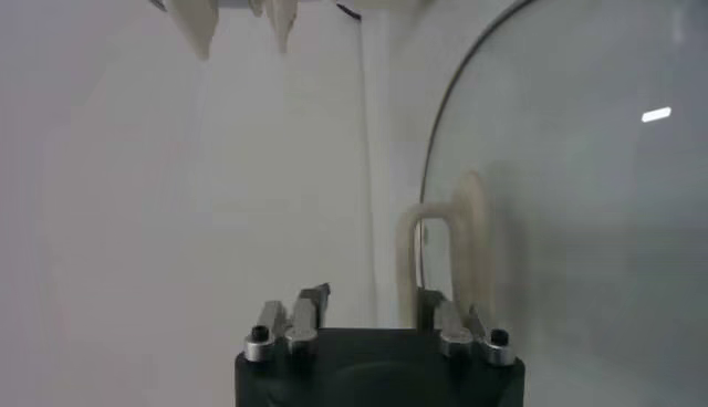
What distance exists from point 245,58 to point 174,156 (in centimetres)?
18.1

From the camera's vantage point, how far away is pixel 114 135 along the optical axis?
0.513 meters

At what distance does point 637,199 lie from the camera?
0.441ft

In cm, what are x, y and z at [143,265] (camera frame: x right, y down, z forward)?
(-29.8, 8.5, 50.7)

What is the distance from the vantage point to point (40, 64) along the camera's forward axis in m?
0.506

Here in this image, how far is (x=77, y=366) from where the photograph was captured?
0.484 metres

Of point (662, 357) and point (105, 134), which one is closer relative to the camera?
point (662, 357)

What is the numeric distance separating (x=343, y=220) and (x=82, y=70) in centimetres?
43.1

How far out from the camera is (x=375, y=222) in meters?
0.499

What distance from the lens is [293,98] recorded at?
55.7cm

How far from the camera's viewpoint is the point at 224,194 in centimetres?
53.1

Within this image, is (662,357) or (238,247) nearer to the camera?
(662,357)

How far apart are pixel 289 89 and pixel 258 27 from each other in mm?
108

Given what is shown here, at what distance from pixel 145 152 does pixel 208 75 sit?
0.144 meters

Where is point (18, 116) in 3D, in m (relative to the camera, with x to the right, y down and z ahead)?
(-0.466, -0.122, 0.498)

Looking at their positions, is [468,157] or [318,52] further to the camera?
[318,52]

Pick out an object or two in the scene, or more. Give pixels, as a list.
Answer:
- handle [443,249]

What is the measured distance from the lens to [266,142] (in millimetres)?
546
